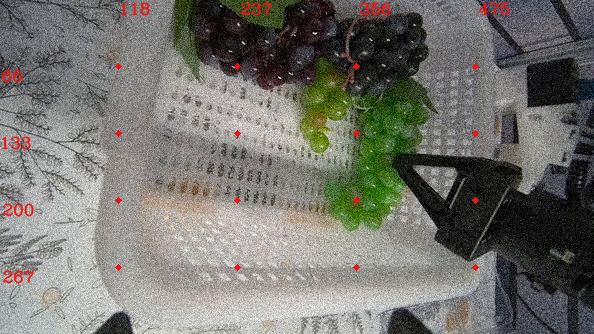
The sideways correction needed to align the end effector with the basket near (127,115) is 49 millimetres to the left.
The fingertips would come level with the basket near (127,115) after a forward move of 48 millimetres.
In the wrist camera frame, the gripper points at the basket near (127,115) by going up.
